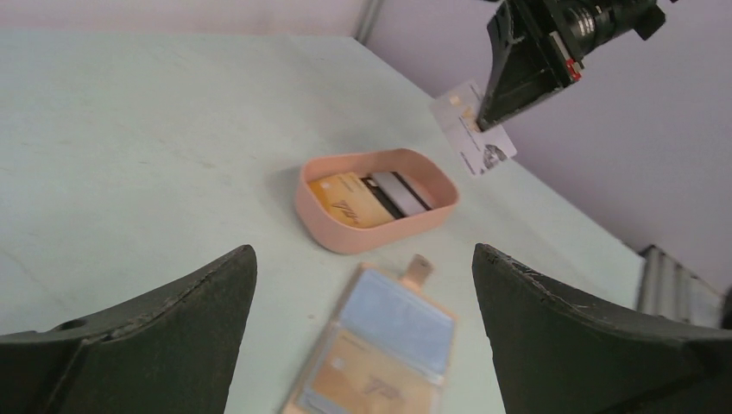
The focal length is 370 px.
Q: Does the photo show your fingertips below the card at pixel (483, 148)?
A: Yes.
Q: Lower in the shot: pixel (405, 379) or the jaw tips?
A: In the shot, pixel (405, 379) appears lower than the jaw tips.
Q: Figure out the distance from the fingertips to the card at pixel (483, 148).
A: The card at pixel (483, 148) is 24.8 centimeters away.
